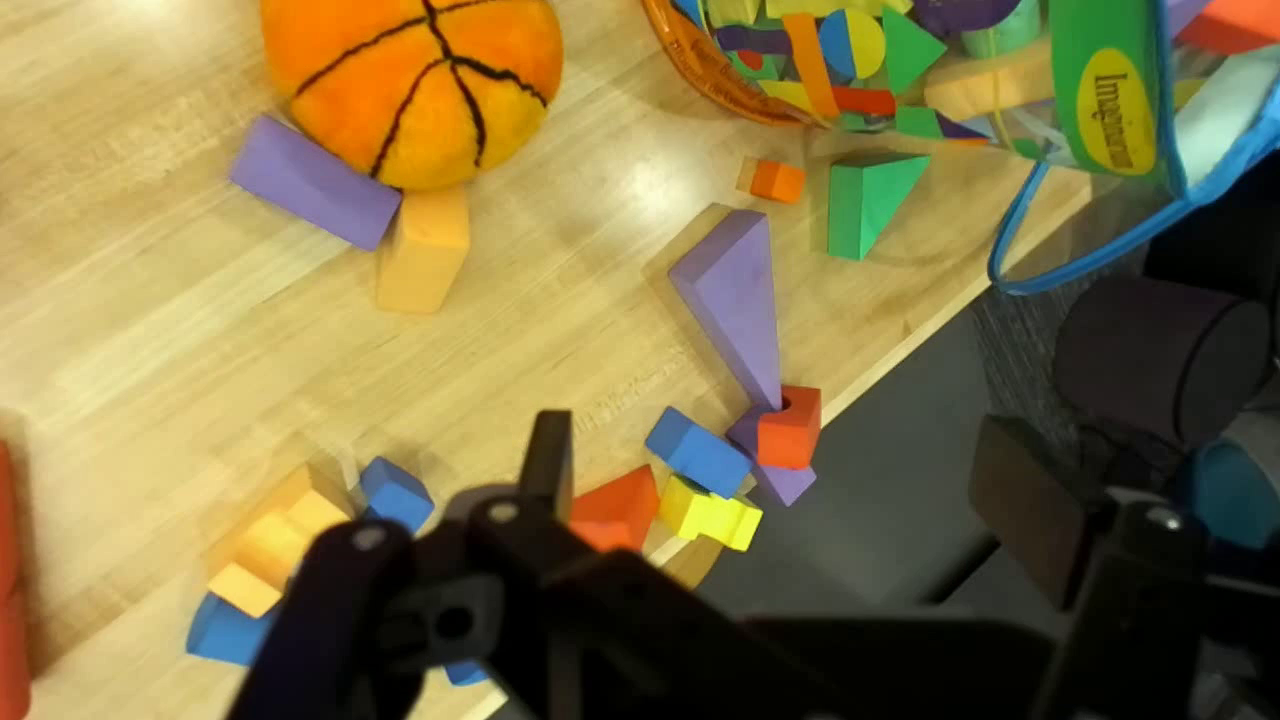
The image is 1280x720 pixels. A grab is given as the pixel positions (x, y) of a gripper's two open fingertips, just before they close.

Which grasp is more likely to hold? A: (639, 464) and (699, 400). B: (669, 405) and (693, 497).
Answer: A

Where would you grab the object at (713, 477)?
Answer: [[680, 479], [717, 425]]

